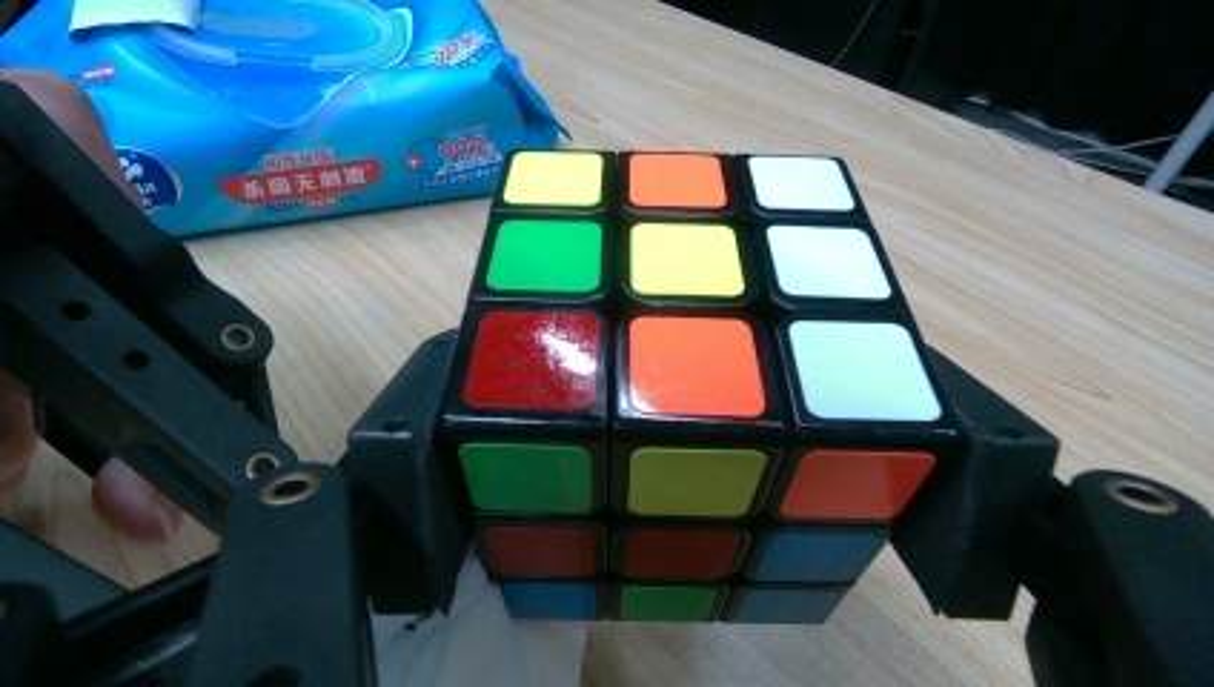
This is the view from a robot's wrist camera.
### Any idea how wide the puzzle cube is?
5.9 centimeters

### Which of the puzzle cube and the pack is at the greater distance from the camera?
the pack

